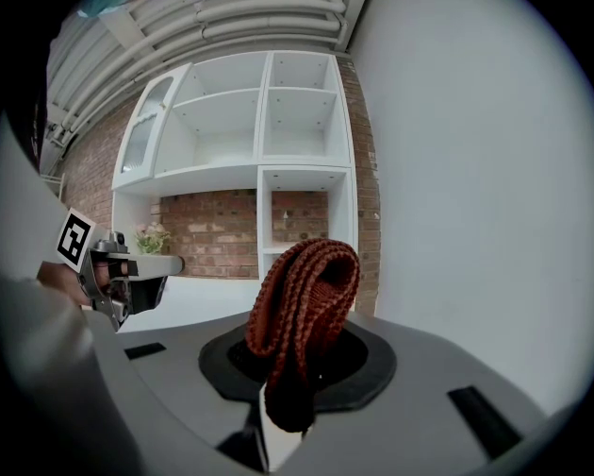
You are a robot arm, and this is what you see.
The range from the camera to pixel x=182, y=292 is 60.9 cm.
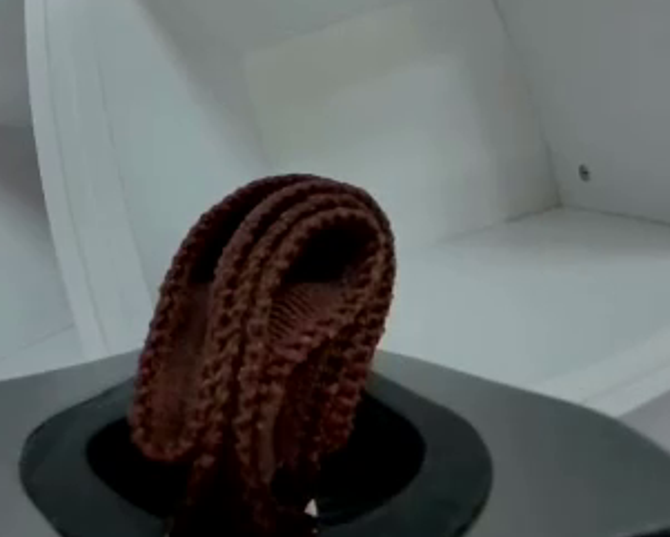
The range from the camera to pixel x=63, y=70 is 10.3 cm.
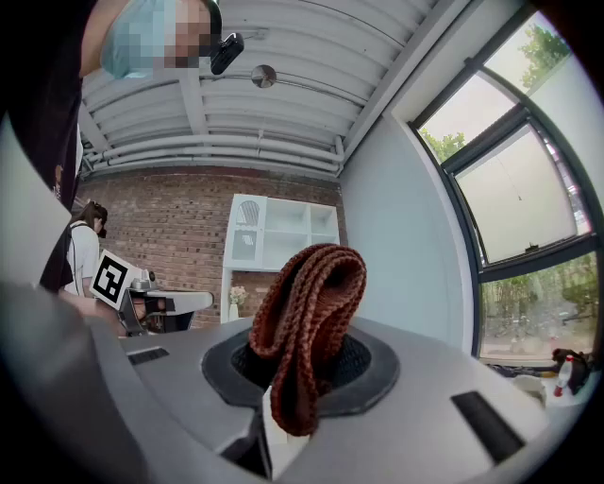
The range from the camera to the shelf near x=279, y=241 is 146.4 cm.
